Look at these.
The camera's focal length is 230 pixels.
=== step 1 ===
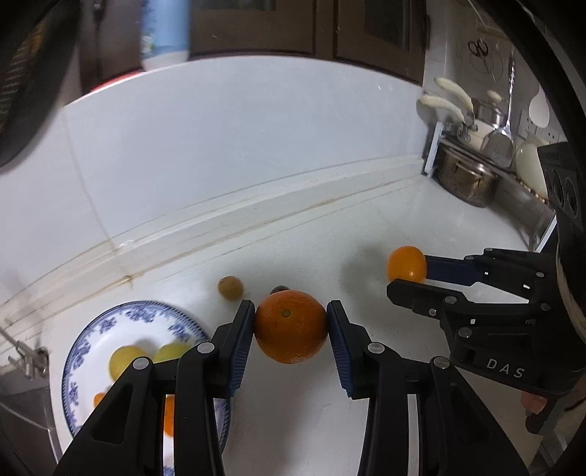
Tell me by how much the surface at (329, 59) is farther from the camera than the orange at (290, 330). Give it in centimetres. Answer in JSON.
{"estimate_cm": 18.9}
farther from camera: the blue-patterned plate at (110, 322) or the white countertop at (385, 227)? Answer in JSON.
{"estimate": "white countertop"}
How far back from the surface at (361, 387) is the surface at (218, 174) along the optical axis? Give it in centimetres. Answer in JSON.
{"estimate_cm": 20.6}
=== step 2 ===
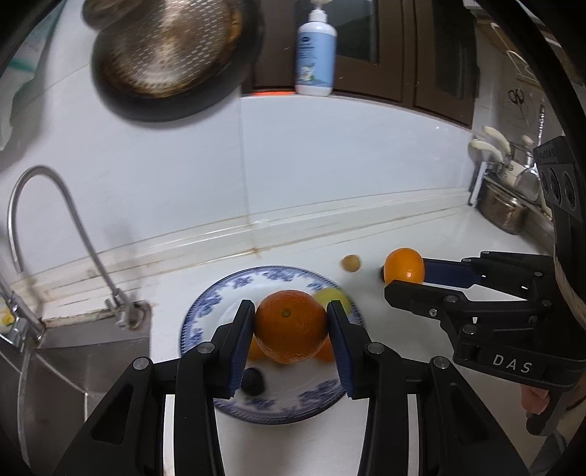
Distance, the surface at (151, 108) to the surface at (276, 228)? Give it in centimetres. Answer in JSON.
{"estimate_cm": 26.7}
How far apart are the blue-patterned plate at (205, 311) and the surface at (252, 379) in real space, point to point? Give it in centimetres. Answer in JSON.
{"estimate_cm": 11.6}
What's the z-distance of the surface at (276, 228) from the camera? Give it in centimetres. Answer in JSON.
{"estimate_cm": 37.5}
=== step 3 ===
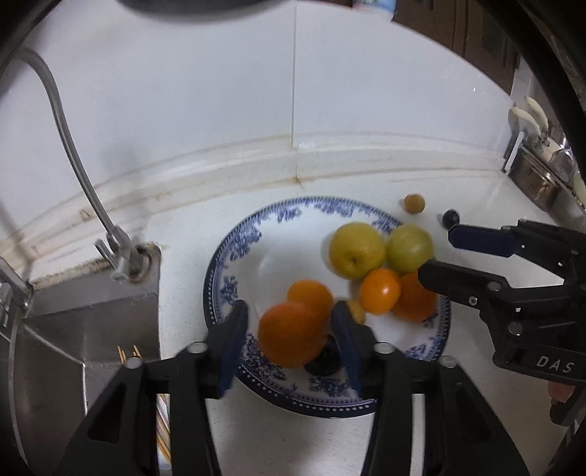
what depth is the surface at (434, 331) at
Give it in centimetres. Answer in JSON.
{"estimate_cm": 14.8}
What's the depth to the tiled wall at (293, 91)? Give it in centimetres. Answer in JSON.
{"estimate_cm": 21.6}
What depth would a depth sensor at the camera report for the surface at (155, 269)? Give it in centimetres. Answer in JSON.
{"estimate_cm": 21.1}
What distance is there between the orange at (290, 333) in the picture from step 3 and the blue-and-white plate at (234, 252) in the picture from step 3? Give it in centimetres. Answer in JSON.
{"estimate_cm": 11.8}
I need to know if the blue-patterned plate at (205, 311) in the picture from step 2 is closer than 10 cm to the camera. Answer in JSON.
{"estimate": false}
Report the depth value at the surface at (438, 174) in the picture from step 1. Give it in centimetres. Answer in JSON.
{"estimate_cm": 49.6}
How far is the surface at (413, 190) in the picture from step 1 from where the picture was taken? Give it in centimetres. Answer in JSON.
{"estimate_cm": 46.0}
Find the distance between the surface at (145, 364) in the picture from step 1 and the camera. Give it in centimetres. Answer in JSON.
{"estimate_cm": 6.3}
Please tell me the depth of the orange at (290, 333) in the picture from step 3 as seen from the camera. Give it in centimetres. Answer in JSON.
{"estimate_cm": 10.0}
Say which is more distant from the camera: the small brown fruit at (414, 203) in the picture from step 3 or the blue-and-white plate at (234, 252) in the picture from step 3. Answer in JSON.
{"estimate": "small brown fruit"}
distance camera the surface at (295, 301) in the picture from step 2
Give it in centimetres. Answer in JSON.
{"estimate_cm": 11.1}
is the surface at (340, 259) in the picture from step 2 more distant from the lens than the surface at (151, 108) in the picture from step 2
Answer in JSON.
{"estimate": true}
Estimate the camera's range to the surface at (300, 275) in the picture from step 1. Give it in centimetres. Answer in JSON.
{"estimate_cm": 27.4}
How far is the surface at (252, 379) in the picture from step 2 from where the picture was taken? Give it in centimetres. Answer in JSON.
{"estimate_cm": 18.8}
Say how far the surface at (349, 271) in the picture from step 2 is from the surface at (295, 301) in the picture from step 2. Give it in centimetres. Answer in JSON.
{"estimate_cm": 24.8}
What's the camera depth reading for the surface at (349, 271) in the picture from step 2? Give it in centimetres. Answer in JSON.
{"estimate_cm": 34.2}
